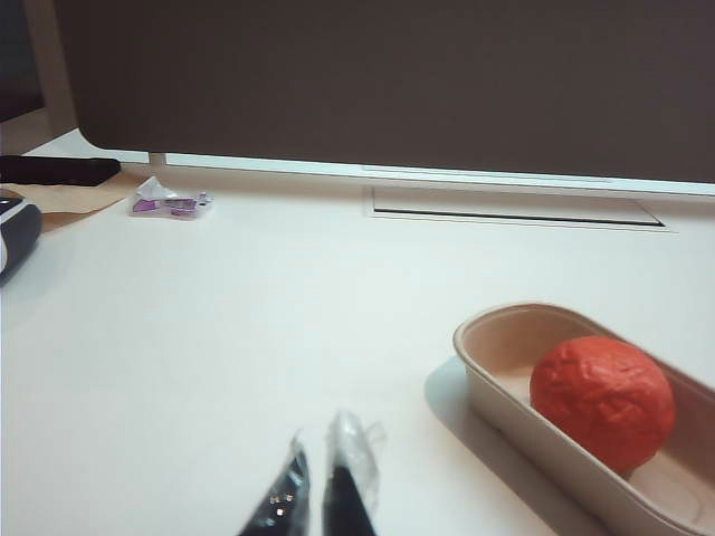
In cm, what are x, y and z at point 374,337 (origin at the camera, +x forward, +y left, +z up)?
(40.2, -0.6, -5.4)

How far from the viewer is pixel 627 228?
638 millimetres

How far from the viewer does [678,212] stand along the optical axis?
69.9cm

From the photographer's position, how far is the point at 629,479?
29.1 centimetres

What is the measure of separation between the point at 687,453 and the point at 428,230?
354 mm

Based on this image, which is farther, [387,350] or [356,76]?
[356,76]

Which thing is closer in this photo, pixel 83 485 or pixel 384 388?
pixel 83 485

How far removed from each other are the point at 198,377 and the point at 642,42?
65.7 centimetres

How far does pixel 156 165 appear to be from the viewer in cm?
74.2

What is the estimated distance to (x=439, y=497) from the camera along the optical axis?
0.28m

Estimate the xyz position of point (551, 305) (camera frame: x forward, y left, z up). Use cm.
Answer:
(36.6, -13.3, -2.6)

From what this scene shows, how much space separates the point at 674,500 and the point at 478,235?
35.8cm

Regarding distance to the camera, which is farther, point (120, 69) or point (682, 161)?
point (682, 161)

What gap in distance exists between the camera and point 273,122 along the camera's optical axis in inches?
27.64

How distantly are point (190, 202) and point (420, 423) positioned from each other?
0.41m

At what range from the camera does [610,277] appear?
517mm

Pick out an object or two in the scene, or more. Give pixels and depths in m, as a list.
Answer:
- small purple wrapper [169,203]: 0.598 m
- lunchbox [487,334]: 0.353 m
- orange [601,402]: 0.260 m

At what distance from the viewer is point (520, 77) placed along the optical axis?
26.26 inches
